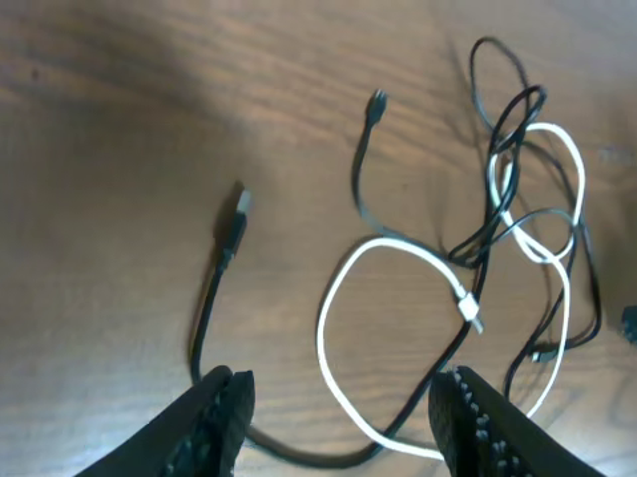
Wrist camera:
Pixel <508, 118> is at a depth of 0.366 m.
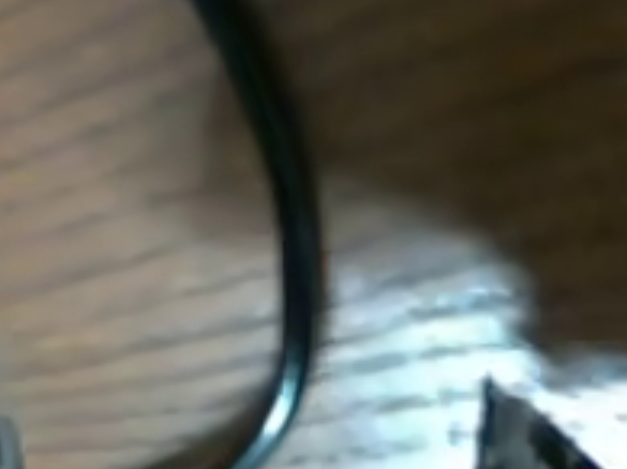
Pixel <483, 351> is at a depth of 0.114 m.
